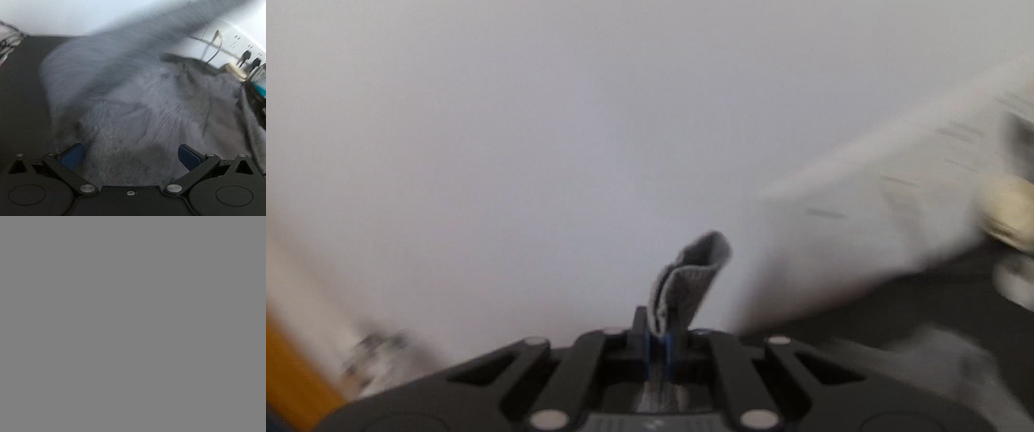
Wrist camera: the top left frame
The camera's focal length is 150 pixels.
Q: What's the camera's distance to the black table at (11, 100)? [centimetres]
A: That's 15.7 centimetres.
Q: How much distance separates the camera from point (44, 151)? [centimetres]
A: Around 13.4 centimetres.
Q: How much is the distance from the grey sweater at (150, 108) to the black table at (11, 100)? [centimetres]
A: That's roughly 20.6 centimetres.
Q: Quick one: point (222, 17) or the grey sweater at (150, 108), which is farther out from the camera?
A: point (222, 17)
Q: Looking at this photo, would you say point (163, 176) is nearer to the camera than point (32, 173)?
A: no
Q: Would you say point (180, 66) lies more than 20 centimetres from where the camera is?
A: yes
